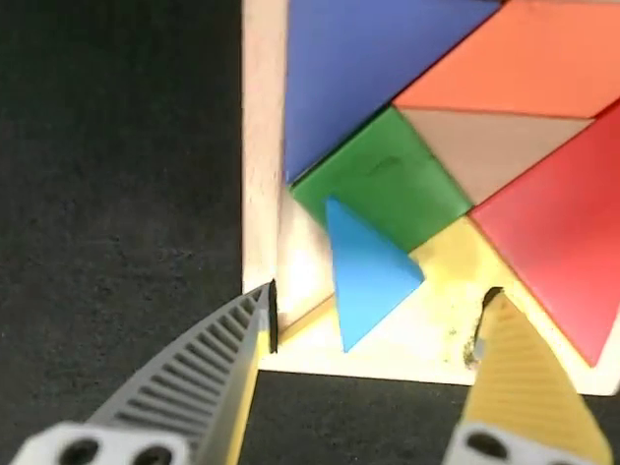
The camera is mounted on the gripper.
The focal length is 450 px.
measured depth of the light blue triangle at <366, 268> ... 4.7 in
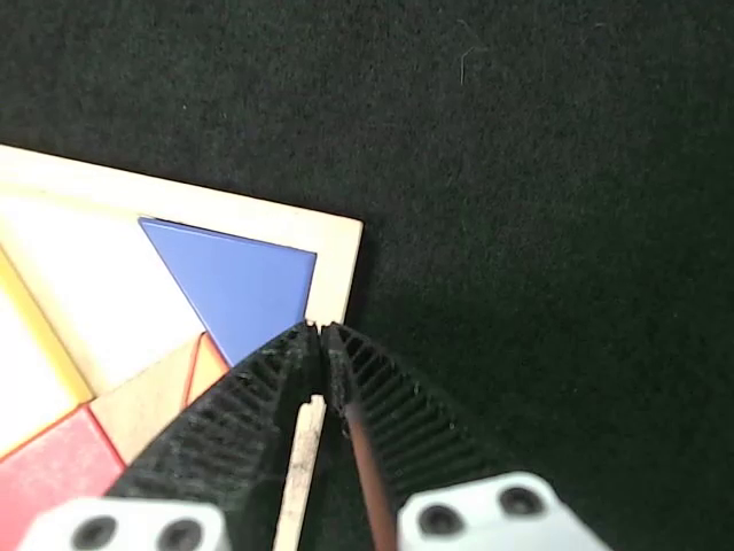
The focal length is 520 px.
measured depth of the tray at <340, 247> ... 5.2 in
